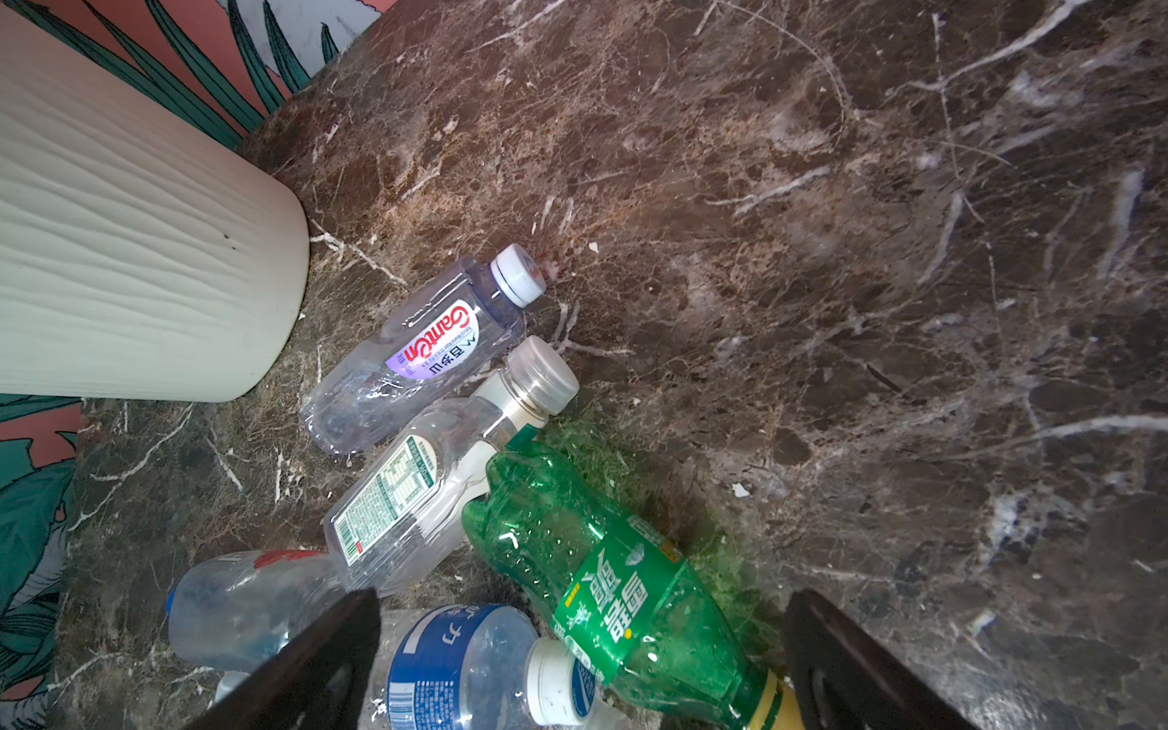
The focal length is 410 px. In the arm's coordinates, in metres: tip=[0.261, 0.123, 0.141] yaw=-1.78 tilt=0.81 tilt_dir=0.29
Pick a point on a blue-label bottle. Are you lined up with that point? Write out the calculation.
Blue-label bottle: at (455, 663)
Where the gripper would land if it went straight down: (669, 551)
Gap right in the picture ≈ -0.097 m
Gap up in the picture ≈ -0.049 m
Picture right, in the arm's axes = (cos(yaw), sin(yaw)) = (cos(-1.78), sin(-1.78)) = (-0.208, -0.978)
Picture up, in the arm's axes = (-sin(yaw), cos(yaw)) = (0.978, -0.208)
Move = gap right * picture right + gap up * picture up = -0.097 * (-0.208, -0.978) + (-0.049) * (0.978, -0.208) = (-0.028, 0.105) m
New position = tip + move = (0.261, 0.123) + (-0.028, 0.105) = (0.233, 0.228) m
Length of the move = sqrt((-0.028)^2 + 0.105^2) = 0.109 m
Lined up (within 0.02 m)? 0.109 >= 0.02, so no
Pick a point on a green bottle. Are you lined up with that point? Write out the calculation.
Green bottle: at (594, 569)
Where the gripper would land if it went straight down: (669, 551)
Gap right in the picture ≈ -0.026 m
Gap up in the picture ≈ -0.006 m
Picture right, in the arm's axes = (cos(yaw), sin(yaw)) = (cos(-1.78), sin(-1.78)) = (-0.208, -0.978)
Picture up, in the arm's axes = (-sin(yaw), cos(yaw)) = (0.978, -0.208)
Move = gap right * picture right + gap up * picture up = -0.026 * (-0.208, -0.978) + (-0.006) * (0.978, -0.208) = (0.000, 0.027) m
New position = tip + move = (0.261, 0.123) + (0.000, 0.027) = (0.261, 0.150) m
Length of the move = sqrt(0.000^2 + 0.027^2) = 0.027 m
Lined up (within 0.02 m)? 0.027 >= 0.02, so no
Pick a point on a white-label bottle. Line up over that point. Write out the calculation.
White-label bottle: at (405, 499)
Where the gripper would land if it went straight down: (669, 551)
Gap right in the picture ≈ -0.131 m
Gap up in the picture ≈ 0.018 m
Picture right, in the arm's axes = (cos(yaw), sin(yaw)) = (cos(-1.78), sin(-1.78)) = (-0.208, -0.978)
Picture up, in the arm's axes = (-sin(yaw), cos(yaw)) = (0.978, -0.208)
Move = gap right * picture right + gap up * picture up = -0.131 * (-0.208, -0.978) + 0.018 * (0.978, -0.208) = (0.045, 0.124) m
New position = tip + move = (0.261, 0.123) + (0.045, 0.124) = (0.306, 0.247) m
Length of the move = sqrt(0.045^2 + 0.124^2) = 0.132 m
Lined up already (within 0.02 m)? 0.132 >= 0.02, so no
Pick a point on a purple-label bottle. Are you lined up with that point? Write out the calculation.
Purple-label bottle: at (429, 341)
Where the gripper would land if it went straight down: (669, 551)
Gap right in the picture ≈ -0.128 m
Gap up in the picture ≈ 0.099 m
Picture right, in the arm's axes = (cos(yaw), sin(yaw)) = (cos(-1.78), sin(-1.78)) = (-0.208, -0.978)
Picture up, in the arm's axes = (-sin(yaw), cos(yaw)) = (0.978, -0.208)
Move = gap right * picture right + gap up * picture up = -0.128 * (-0.208, -0.978) + 0.099 * (0.978, -0.208) = (0.123, 0.105) m
New position = tip + move = (0.261, 0.123) + (0.123, 0.105) = (0.384, 0.228) m
Length of the move = sqrt(0.123^2 + 0.105^2) = 0.162 m
Lined up (within 0.02 m)? 0.162 >= 0.02, so no
